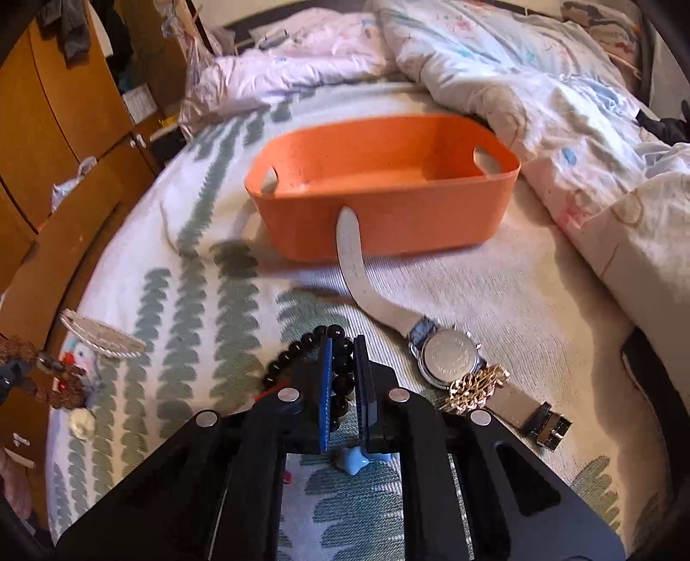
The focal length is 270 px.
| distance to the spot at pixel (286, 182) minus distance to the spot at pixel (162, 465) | 200 mm |
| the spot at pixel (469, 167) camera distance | 221 mm |
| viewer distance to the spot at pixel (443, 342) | 143 mm |
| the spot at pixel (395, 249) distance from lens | 181 mm |
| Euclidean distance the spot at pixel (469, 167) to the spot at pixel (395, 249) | 129 mm |
